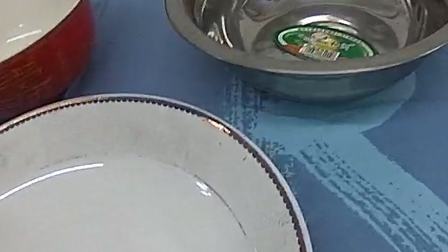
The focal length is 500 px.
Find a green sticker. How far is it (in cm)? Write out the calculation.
Position in the image: (327, 43)
Edges: (274, 38), (370, 45)
Size in the image = sqrt((370 - 274)^2 + (45 - 38)^2) = 96 px
True size ≈ 5.0 cm
Distance = focal length * true size / size in the image = 500 * 5.0 / 96 = 26.0 cm
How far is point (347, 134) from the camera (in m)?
0.218
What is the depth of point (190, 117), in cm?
19.4
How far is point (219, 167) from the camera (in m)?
0.188
